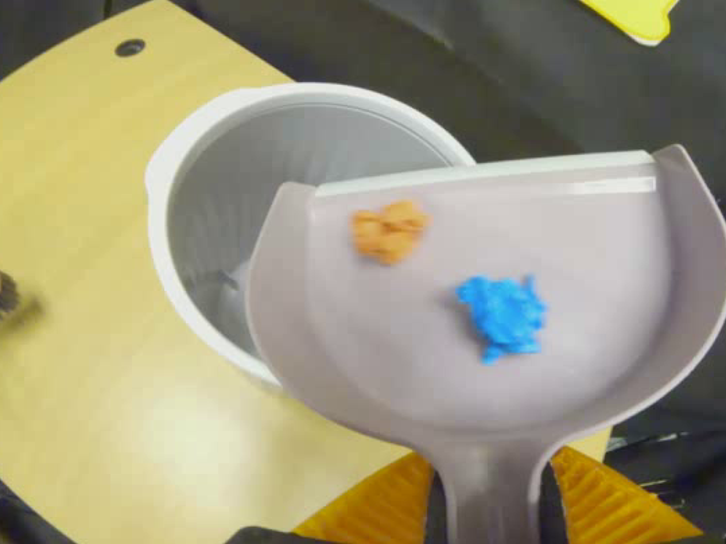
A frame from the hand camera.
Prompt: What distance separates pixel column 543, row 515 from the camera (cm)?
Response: 8.7 centimeters

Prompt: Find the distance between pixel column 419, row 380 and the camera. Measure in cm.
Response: 14.9 centimeters

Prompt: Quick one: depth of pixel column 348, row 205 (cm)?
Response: 19.0 centimeters

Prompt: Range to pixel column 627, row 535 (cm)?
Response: 6.9 centimeters

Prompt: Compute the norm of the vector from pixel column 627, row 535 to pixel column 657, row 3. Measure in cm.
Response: 41.4 centimeters

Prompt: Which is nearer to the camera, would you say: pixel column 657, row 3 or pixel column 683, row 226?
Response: Pixel column 683, row 226

